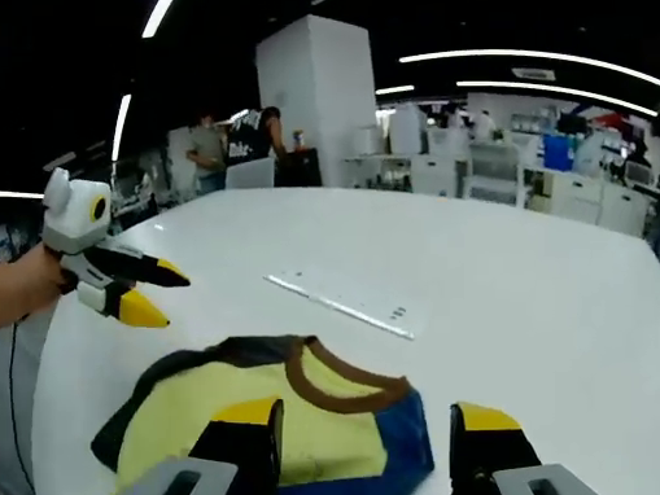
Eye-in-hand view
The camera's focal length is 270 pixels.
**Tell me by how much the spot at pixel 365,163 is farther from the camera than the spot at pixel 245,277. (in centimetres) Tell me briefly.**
238.6 centimeters, approximately.

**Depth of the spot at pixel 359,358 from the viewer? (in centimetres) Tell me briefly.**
It's 27.2 centimeters away.

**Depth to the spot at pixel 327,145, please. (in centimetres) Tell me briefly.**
Roughly 267.8 centimeters.

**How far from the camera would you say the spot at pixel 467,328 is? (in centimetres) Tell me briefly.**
About 28.1 centimeters.

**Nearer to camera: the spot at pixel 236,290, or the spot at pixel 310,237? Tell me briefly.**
The spot at pixel 236,290 is the nearer one.

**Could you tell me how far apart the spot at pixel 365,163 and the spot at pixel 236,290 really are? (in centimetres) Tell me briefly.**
I get 267.2 centimeters.

